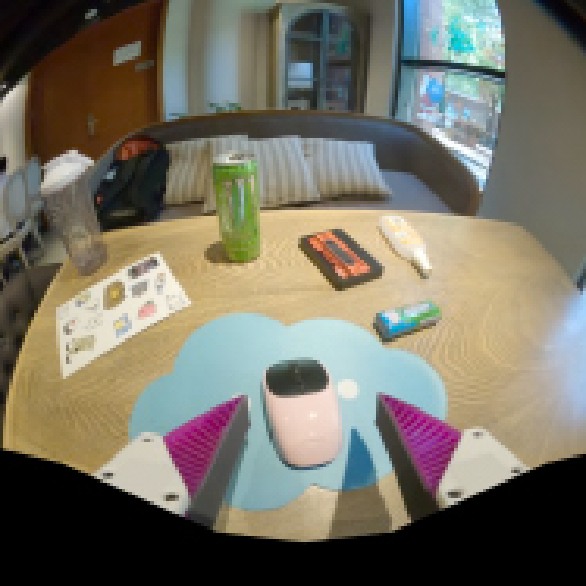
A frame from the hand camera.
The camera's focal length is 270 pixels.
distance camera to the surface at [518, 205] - 0.847 m
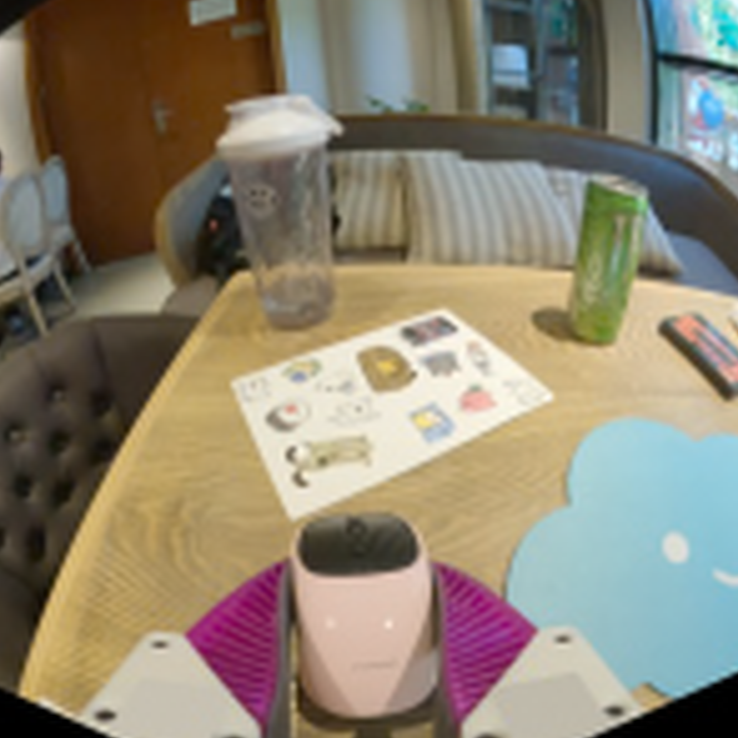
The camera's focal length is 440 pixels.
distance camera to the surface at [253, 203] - 0.337 m
